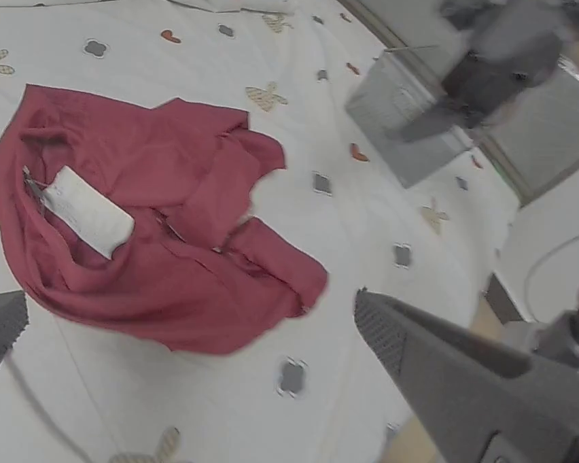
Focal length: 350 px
depth separation the point at [242, 427] to the point at [237, 1] ... 0.26 m
distance from camera to the point at [183, 145] ... 0.38 m
the point at [193, 332] depth value ... 0.31 m
